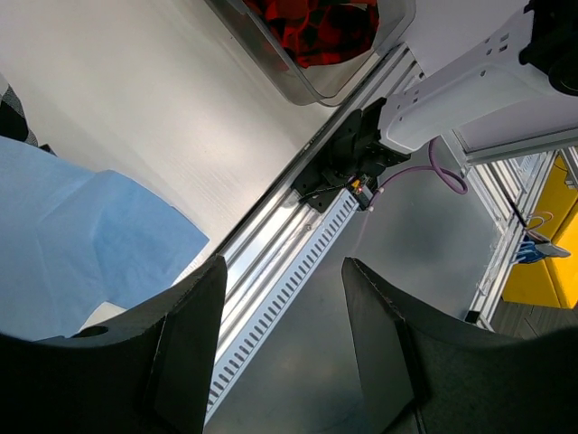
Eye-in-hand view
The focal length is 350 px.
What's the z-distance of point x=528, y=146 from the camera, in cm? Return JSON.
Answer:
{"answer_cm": 68.8}
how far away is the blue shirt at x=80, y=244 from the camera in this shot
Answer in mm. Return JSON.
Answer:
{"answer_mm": 351}
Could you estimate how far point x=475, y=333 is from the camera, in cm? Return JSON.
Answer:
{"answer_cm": 7.1}
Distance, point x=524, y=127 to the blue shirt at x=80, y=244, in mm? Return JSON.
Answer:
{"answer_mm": 778}
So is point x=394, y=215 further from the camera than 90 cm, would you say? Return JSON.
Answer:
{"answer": false}
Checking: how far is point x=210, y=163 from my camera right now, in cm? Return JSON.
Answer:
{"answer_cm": 47.8}
